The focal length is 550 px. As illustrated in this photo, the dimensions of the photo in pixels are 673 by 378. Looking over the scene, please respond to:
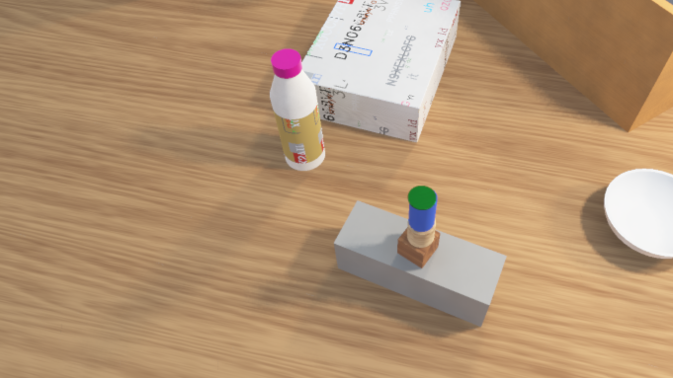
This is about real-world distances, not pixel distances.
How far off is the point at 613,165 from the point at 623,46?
13.9 cm

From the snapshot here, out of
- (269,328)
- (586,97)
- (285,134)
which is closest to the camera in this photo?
(269,328)

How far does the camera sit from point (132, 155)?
706 mm

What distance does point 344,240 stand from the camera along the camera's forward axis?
551 millimetres

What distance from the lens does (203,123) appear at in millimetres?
728

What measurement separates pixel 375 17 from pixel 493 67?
7.00 inches

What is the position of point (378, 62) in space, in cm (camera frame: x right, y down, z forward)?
(5.3, -15.6, 67.7)

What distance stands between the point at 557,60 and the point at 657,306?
0.34 meters

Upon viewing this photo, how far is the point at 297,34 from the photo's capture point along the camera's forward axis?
2.670 feet

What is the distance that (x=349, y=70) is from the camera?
67.3 cm

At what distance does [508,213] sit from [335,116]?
0.24 m

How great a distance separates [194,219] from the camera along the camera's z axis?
64.6 cm

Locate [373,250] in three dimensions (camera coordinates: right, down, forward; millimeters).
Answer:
(36, 60, 542)

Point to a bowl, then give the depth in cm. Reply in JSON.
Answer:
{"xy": [657, 213], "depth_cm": 59.7}

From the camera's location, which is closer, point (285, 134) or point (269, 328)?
point (269, 328)

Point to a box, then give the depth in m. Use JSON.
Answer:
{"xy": [381, 58], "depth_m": 0.681}

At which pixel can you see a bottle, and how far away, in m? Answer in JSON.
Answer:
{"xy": [296, 112], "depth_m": 0.586}

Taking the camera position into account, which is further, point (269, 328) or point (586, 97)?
point (586, 97)

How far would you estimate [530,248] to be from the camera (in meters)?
0.59

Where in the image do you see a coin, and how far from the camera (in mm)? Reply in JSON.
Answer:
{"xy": [422, 197], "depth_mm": 459}

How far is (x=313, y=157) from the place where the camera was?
657 mm
